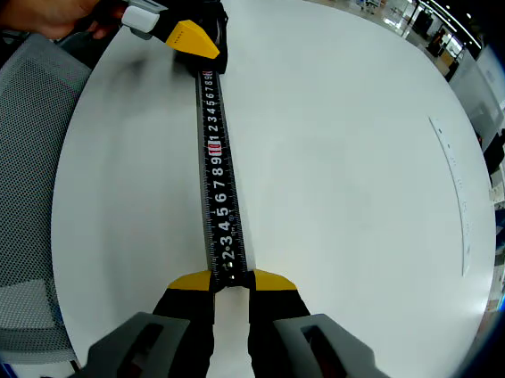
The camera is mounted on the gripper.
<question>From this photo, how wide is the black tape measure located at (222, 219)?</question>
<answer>0.9 inches</answer>
